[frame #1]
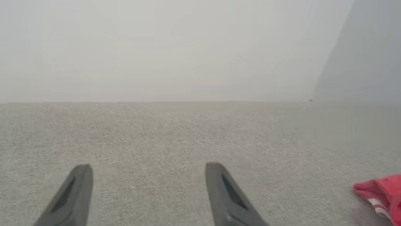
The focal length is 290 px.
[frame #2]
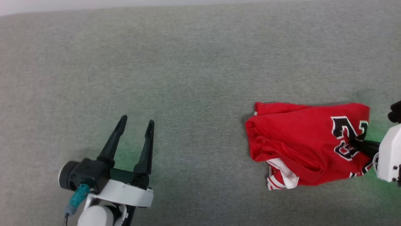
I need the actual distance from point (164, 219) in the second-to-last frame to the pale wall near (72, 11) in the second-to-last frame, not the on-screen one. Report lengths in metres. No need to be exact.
0.37 meters

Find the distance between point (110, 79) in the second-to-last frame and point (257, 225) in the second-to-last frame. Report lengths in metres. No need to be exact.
0.47 meters

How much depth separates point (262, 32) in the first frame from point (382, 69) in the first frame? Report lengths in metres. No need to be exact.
0.14 meters

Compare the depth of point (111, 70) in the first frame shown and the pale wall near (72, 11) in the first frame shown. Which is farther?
Point (111, 70) in the first frame shown

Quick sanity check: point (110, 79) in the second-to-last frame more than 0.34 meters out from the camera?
Yes

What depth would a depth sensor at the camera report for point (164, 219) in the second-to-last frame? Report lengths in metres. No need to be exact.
0.18 meters

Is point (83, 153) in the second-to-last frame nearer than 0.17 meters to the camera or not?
No

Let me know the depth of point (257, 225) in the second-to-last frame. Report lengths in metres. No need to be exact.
0.08 meters

